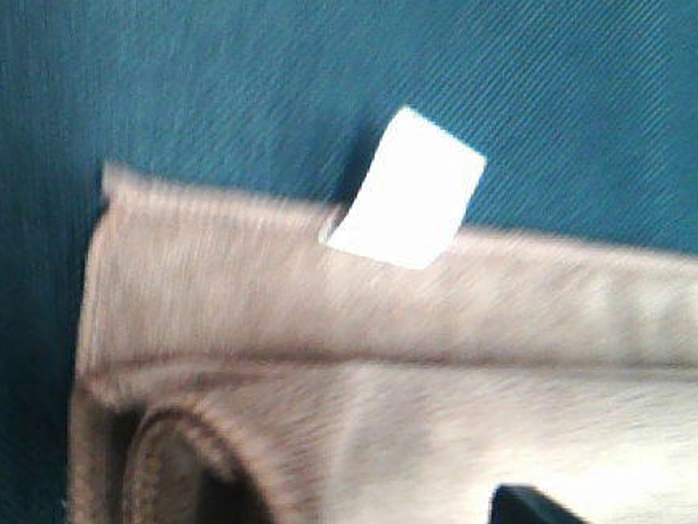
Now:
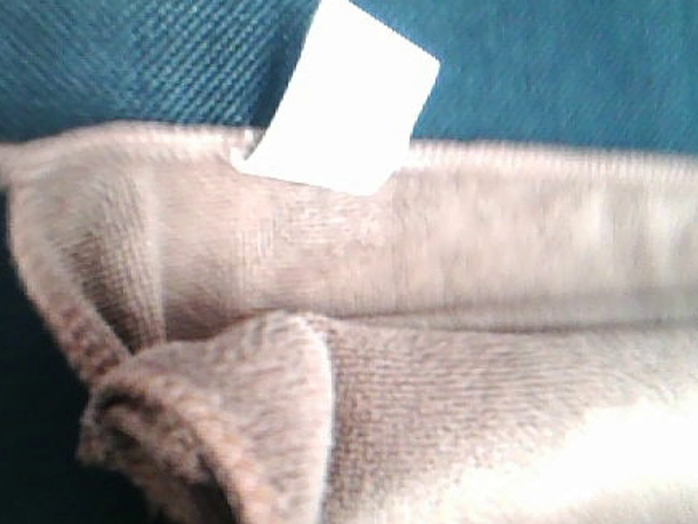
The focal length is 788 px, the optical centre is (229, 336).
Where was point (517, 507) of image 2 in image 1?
out of view
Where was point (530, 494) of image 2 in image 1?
out of view
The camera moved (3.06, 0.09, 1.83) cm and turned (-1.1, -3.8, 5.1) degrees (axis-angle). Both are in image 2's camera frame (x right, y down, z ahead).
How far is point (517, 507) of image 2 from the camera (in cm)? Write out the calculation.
In image 1: out of view, so can't triangulate
Depth ≈ 16.2 cm
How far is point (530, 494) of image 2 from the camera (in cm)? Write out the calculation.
In image 1: out of view, so can't triangulate
Depth ≈ 16.4 cm
